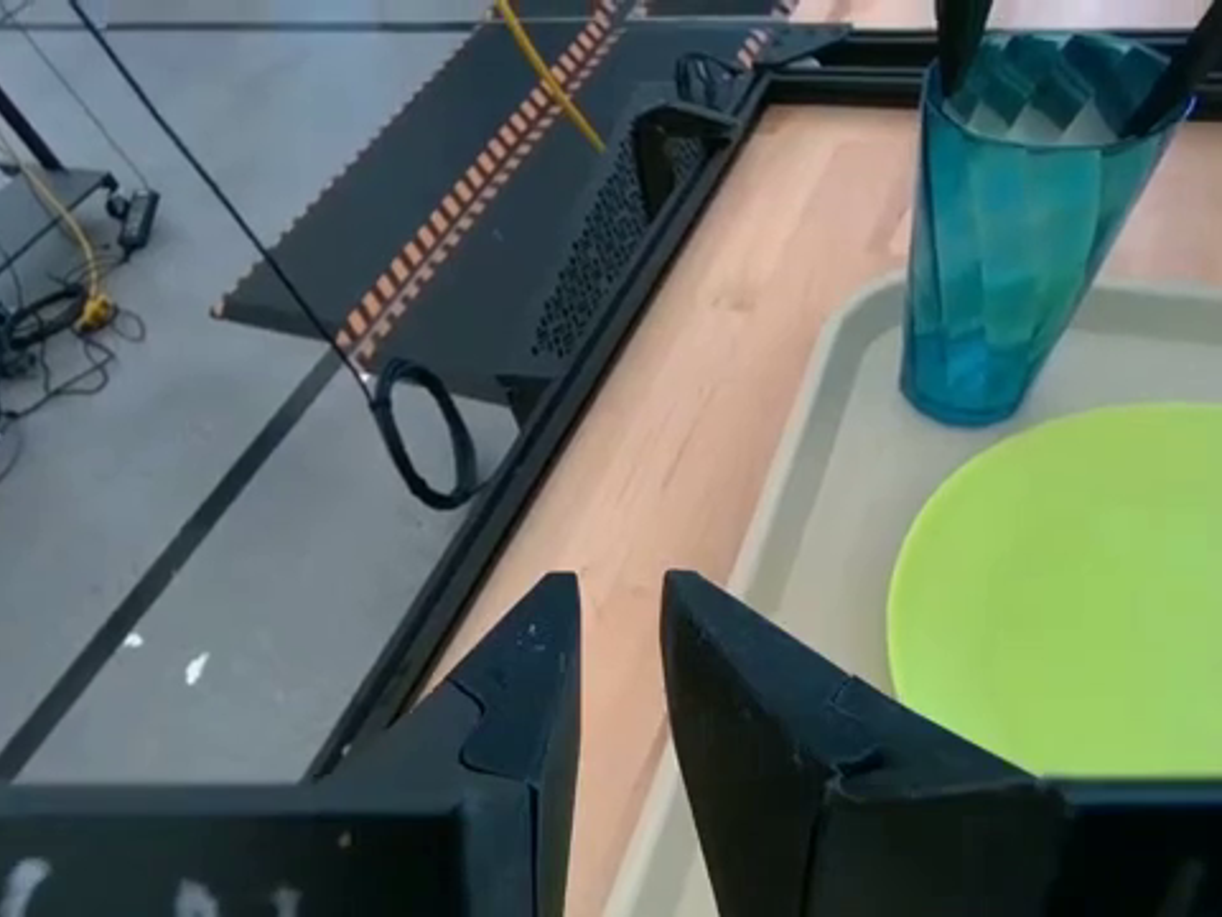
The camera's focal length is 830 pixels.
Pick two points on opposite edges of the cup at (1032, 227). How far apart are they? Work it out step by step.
Physical span ≈ 7.8 cm
Edge pixels: (921, 165), (1098, 265)
Apparent span = sqrt((1098 - 921)^2 + (265 - 165)^2) = 203 px
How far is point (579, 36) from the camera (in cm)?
251.4
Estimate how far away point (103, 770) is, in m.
1.408
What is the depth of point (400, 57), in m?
2.803
